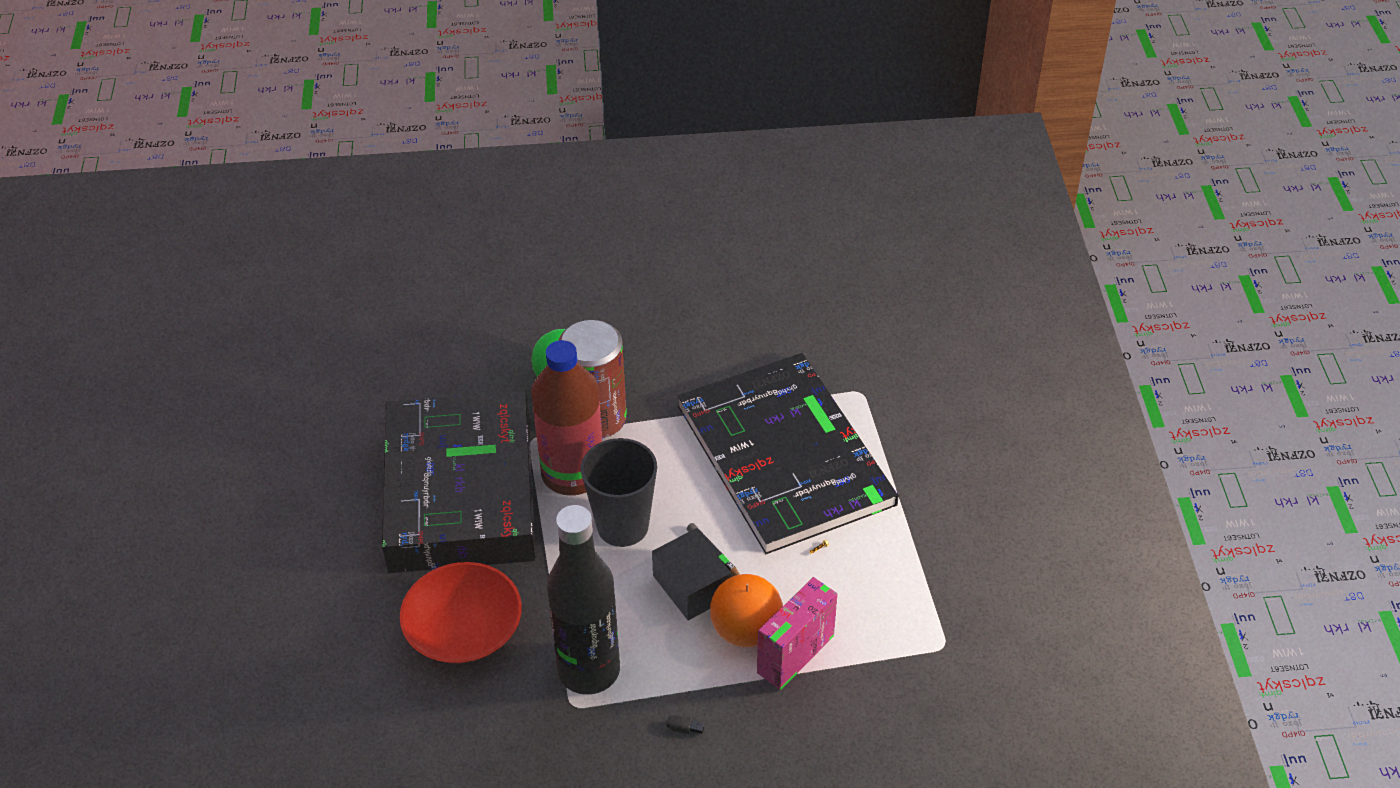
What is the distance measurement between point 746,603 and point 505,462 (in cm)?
30.7

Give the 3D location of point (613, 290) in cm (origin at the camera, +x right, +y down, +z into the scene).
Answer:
(-9.9, -11.9, 202.4)

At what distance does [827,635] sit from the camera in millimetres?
1687

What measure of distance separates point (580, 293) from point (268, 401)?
37.0 centimetres

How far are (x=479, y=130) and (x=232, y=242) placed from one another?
61.33 inches

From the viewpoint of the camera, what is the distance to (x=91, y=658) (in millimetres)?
1694

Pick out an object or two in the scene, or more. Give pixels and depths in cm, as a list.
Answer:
- cup [620,477]: 178.1 cm
- bottle [582,608]: 155.8 cm

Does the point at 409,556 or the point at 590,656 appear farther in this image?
the point at 409,556

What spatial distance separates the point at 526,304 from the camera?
6.595 feet

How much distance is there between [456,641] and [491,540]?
105 mm

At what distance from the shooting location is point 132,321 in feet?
6.55

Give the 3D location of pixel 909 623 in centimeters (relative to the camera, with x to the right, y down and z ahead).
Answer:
(20.4, 22.3, 171.2)

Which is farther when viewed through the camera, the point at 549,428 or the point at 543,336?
the point at 543,336

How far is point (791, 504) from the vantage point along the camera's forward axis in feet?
5.87

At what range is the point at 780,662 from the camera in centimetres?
162.9

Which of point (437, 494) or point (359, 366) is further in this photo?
point (359, 366)

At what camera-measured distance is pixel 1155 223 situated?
3393mm

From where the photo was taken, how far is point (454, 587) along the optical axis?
1732 millimetres
